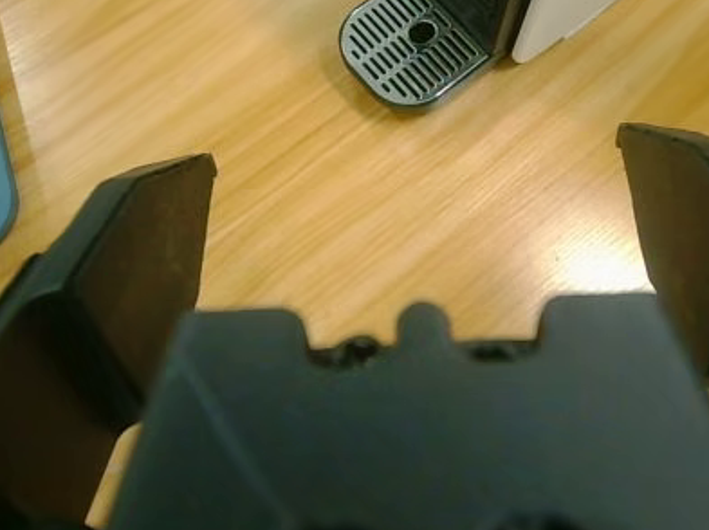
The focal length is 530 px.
How far should the jaws open to grab the metal drip tray? Roughly is fine. Use a full sentence. -> For the metal drip tray, the width is 8 centimeters.
